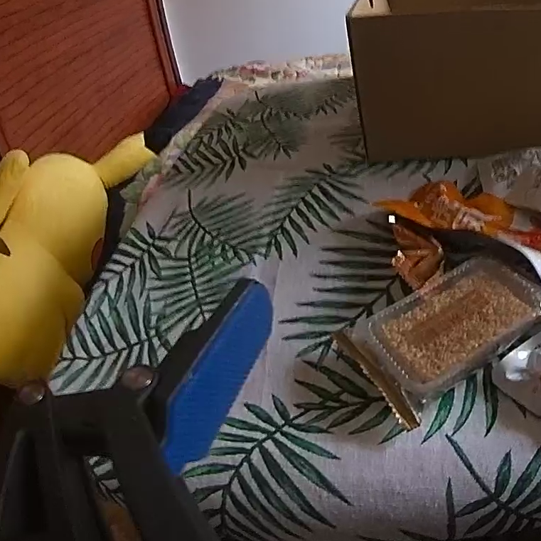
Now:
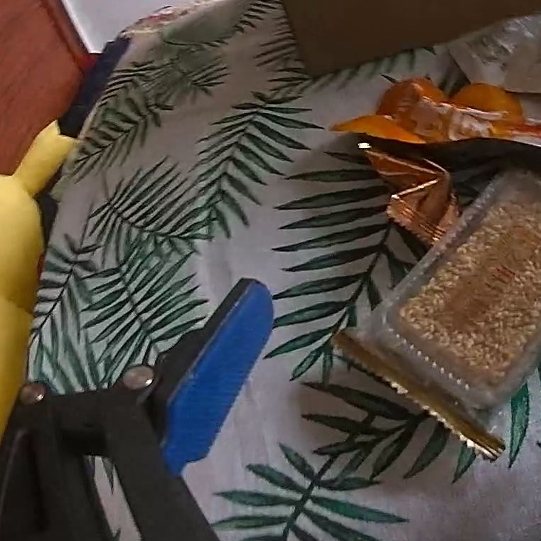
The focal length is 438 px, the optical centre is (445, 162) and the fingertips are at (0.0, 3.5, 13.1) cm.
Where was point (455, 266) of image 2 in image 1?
[427, 308]
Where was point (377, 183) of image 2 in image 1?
[394, 248]
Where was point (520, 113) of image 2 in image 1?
[509, 220]
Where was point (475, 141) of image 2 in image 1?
[467, 232]
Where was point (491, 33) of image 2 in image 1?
[509, 158]
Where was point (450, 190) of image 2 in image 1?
[440, 260]
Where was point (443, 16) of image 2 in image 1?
[479, 137]
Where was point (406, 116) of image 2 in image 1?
[429, 206]
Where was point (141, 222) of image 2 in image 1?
[215, 232]
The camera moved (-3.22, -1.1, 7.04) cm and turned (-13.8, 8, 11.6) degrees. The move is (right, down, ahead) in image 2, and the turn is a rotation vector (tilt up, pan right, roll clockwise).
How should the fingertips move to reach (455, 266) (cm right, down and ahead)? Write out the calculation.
Same point in image 1: (427, 308)
Lens distortion: small
Corrected for the turn = (427, 308) rotated by (13.8, -8, -11.6) degrees = (386, 206)
Shift in x = 386 − 455 = -69 px
Pixels from centre = 386 − 445 = -59 px
Depth = (focal length × move right − pixels from centre × move ahead) ÷ shift = (438 × (-3.22) − (-59) × 7.04) ÷ (-69) = (-1410.36 − (-415.36)) ÷ (-69) = -995 ÷ (-69) = 14.4 cm
Right of the camera = (x − centre x) × depth ÷ focal length = (455 − 445) × 14.4 ÷ 438 = 0.3 cm
Down from the camera = (y − centre y) × depth ÷ focal length = (266 − 162) × 14.4 ÷ 438 = 3.4 cm
From the fingertips = (right, down, depth) − fingertips = (0.3, 3.4, 14.4) − (0.0, 3.5, 13.1) = (0.3, -0.1, 1.3) cm
Between the fingers? maybe
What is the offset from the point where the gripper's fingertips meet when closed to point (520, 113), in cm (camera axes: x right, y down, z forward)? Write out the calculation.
Same point in image 1: (509, 220)
Lens distortion: small
Corrected for the turn = (509, 220) rotated by (13.8, -8, -11.6) degrees = (447, 107)
Shift in x = 447 − 520 = -73 px
Pixels from centre = 447 − 445 = 2 px
Depth = (focal length × move right − pixels from centre × move ahead) ÷ shift = (438 × (-3.22) − 2 × 7.04) ÷ (-73) = (-1410.36 − 14.08) ÷ (-73) = -1424.44 ÷ (-73) = 19.5 cm
Right of the camera = (x − centre x) × depth ÷ focal length = (520 − 445) × 19.5 ÷ 438 = 3.3 cm
Down from the camera = (y − centre y) × depth ÷ focal length = (113 − 162) × 19.5 ÷ 438 = -2.2 cm
From the fingertips = (right, down, depth) − fingertips = (3.3, -2.2, 19.5) − (0.0, 3.5, 13.1) = (3.3, -5.7, 6.4) cm
Between the fingers? no
